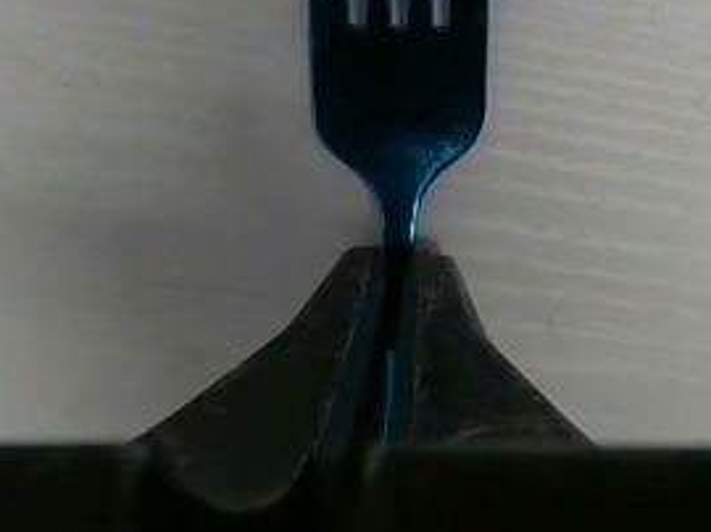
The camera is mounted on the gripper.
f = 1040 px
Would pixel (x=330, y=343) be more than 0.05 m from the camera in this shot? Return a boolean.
true
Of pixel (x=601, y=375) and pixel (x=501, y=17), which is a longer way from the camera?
pixel (x=601, y=375)
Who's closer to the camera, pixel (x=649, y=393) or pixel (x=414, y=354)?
pixel (x=414, y=354)
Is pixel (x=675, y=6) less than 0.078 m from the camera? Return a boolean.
false
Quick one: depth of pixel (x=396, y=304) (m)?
0.122
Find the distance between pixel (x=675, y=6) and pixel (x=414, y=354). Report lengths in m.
0.066
